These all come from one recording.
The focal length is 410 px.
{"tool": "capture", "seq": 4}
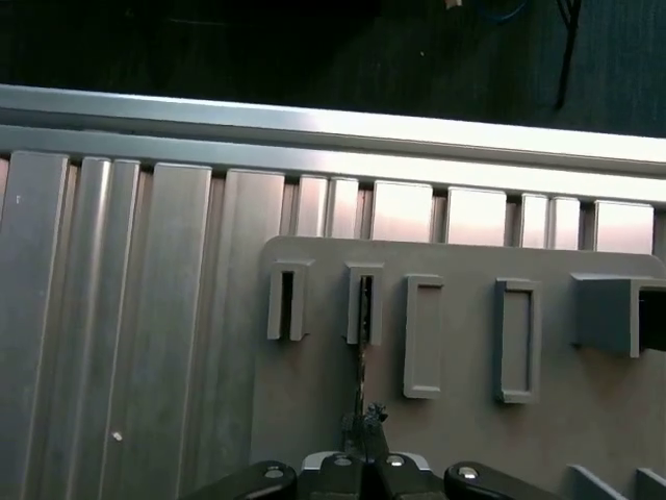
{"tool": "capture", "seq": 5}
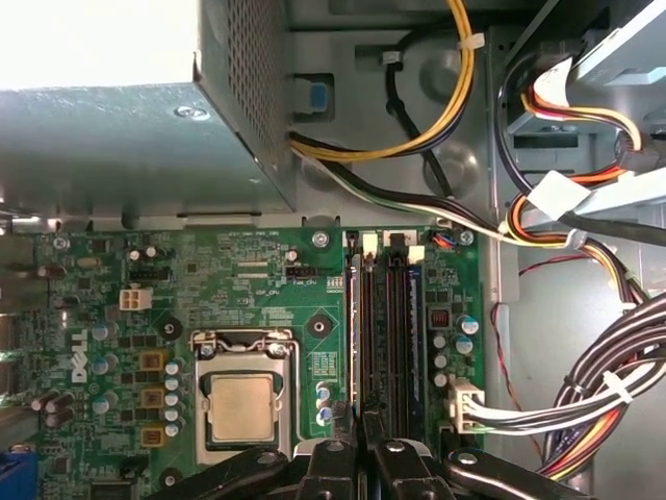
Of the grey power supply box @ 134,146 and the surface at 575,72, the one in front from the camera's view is the grey power supply box @ 134,146.
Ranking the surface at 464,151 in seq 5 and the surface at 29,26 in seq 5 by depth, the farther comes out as the surface at 464,151 in seq 5.
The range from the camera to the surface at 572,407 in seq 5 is 15.2cm.
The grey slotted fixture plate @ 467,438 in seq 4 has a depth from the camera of 20.4cm.
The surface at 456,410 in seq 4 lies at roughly 20.5cm from the camera.
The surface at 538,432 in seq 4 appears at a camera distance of 20.4cm.
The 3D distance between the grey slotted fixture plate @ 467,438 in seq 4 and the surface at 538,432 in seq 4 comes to 3.6cm.
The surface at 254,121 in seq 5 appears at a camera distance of 11.3cm.
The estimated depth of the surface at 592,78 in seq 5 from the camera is 15.0cm.
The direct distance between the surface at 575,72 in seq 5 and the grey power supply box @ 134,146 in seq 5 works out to 15.3cm.
